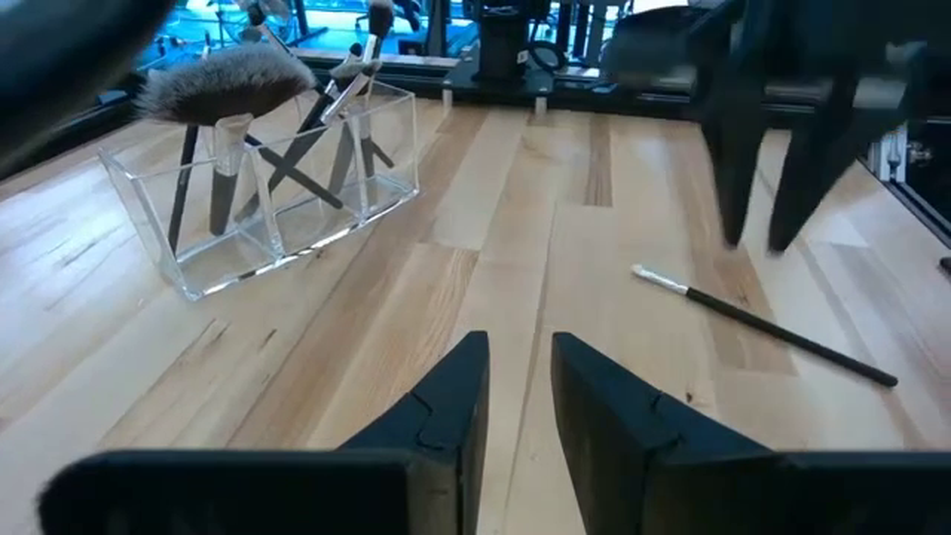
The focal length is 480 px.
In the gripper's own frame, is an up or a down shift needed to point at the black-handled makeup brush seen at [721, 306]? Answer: down
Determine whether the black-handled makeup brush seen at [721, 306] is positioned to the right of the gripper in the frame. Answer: yes
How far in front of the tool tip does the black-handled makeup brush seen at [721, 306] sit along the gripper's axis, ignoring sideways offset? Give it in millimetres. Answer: 163 millimetres
